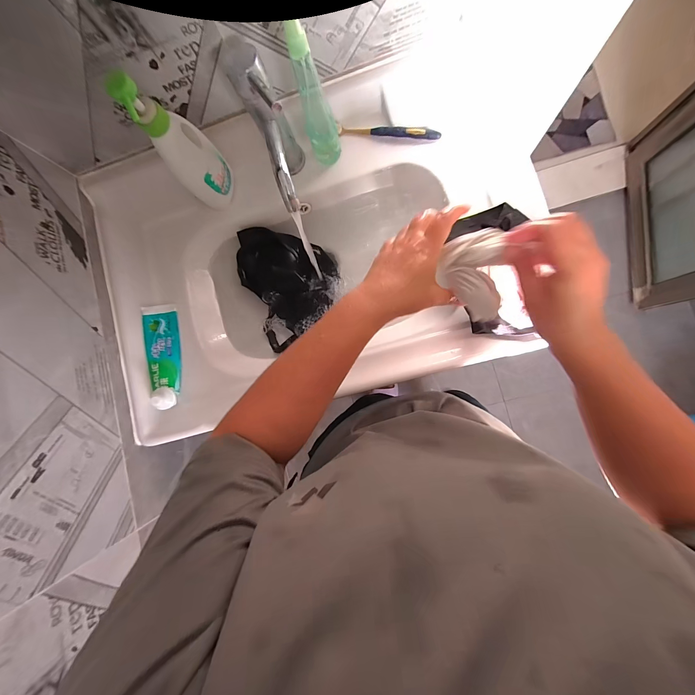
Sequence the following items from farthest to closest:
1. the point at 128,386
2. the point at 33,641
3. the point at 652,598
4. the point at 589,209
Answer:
the point at 589,209
the point at 128,386
the point at 33,641
the point at 652,598

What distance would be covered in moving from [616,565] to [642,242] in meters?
1.417

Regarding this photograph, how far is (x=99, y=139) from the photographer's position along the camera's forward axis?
461 mm

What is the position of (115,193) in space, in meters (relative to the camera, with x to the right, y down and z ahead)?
(-0.396, -0.263, 0.515)

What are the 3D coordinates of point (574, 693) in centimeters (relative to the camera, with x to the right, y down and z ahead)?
(8.9, 13.6, 11.9)

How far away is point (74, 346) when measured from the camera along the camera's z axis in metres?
0.437

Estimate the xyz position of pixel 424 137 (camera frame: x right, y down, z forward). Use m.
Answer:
(0.125, -0.341, 0.493)

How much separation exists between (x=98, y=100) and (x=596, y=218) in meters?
1.521

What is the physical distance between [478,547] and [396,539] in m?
0.044

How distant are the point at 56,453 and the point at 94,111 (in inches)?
18.25

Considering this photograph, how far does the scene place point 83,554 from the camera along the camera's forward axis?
38.4cm

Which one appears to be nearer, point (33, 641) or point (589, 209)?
point (33, 641)

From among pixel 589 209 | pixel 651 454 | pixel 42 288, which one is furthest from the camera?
pixel 589 209

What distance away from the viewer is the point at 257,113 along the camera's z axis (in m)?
0.394

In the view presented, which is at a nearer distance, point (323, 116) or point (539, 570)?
point (539, 570)

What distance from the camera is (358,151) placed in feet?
1.680

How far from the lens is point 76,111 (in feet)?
1.371

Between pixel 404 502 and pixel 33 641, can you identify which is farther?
pixel 33 641

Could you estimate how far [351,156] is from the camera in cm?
51.4

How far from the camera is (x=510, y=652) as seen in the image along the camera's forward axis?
0.129 metres

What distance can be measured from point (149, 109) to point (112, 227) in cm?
25.4

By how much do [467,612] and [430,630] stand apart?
0.064 feet

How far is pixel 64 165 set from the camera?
490mm
